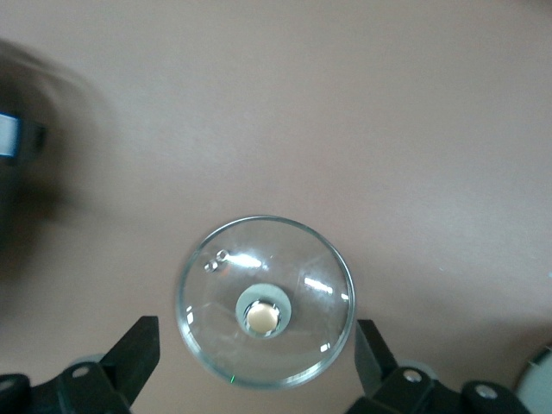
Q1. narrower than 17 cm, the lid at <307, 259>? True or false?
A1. false

